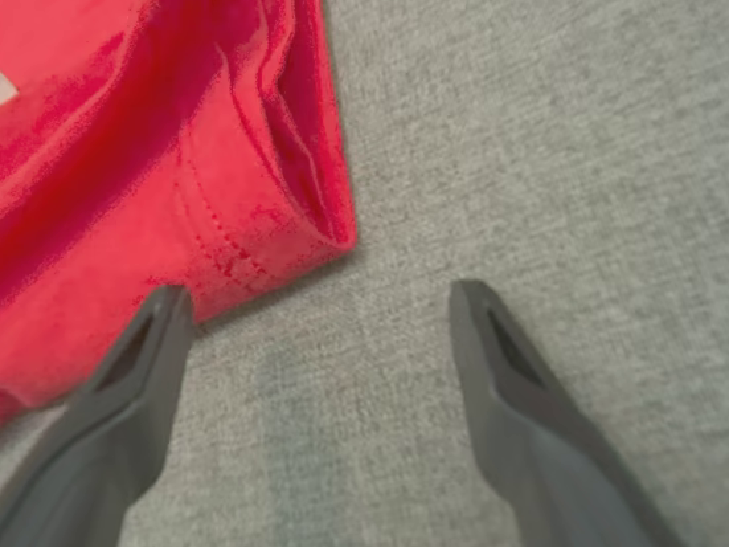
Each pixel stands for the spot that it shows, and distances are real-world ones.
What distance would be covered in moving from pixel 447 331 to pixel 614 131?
3.9cm

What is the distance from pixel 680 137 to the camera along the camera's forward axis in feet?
0.315

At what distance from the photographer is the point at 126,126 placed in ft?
0.410

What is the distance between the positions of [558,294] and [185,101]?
0.079 m

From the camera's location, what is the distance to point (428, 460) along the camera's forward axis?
0.324ft

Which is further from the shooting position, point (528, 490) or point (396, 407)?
point (396, 407)

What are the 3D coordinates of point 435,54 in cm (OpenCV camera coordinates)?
(1.3, -4.0, 12.1)

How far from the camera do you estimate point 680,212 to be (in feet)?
0.306

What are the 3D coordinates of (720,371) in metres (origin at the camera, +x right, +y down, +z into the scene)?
(0.044, 0.012, 0.086)

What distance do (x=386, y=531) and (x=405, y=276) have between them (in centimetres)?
3.9

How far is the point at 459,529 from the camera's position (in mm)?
94

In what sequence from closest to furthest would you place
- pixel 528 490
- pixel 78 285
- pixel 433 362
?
pixel 528 490
pixel 433 362
pixel 78 285

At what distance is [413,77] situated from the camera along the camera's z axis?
0.122m

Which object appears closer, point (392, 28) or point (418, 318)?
point (418, 318)

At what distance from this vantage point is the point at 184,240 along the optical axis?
0.378 feet

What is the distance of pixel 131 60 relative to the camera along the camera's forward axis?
0.119 m

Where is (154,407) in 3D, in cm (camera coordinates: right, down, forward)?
(-2.7, 1.7, 8.3)

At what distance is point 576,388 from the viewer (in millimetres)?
92

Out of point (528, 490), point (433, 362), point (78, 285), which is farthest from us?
point (78, 285)

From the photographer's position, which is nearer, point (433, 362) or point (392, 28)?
point (433, 362)

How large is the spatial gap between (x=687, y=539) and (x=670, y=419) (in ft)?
0.046

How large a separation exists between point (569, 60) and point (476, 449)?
63mm
